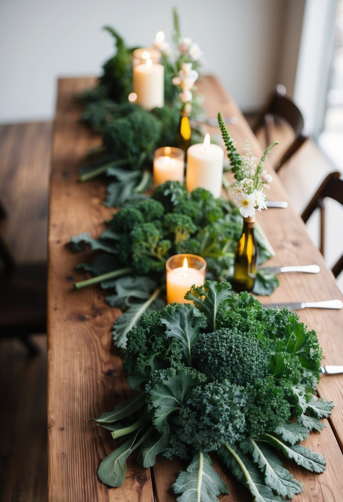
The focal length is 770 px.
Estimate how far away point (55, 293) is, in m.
1.890
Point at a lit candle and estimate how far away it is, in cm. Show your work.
Position in the image: (205, 167)
Endpoints: (205, 135), (206, 189)
Size in pixels = sqrt((206 - 205)^2 + (189 - 135)^2) = 54 px
Real size: about 14.7 cm
Depth = focal length * real size / size in pixels = 770 * 14.7 / 54 = 209.6 cm
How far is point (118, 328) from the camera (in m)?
1.775
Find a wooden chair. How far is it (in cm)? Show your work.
Position in the image: (286, 115)
Endpoints: (275, 86), (287, 159)
Size in pixels = sqrt((287 - 275)^2 + (159 - 86)^2) = 74 px
Real size: about 27.3 cm
Depth = focal length * real size / size in pixels = 770 * 27.3 / 74 = 284.1 cm
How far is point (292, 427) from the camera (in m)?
1.553
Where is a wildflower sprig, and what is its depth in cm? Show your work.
Position in the image: (185, 65)
Endpoints: (174, 8), (188, 114)
Size in pixels = sqrt((188 - 174)^2 + (114 - 8)^2) = 107 px
Real size: about 32.0 cm
Depth = focal length * real size / size in pixels = 770 * 32.0 / 107 = 230.3 cm
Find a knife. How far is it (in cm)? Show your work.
Position in the image: (291, 269)
Endpoints: (258, 269), (320, 268)
Size in pixels = sqrt((320 - 258)^2 + (269 - 268)^2) = 62 px
Real size: about 15.7 cm
Depth = focal length * real size / size in pixels = 770 * 15.7 / 62 = 195.0 cm
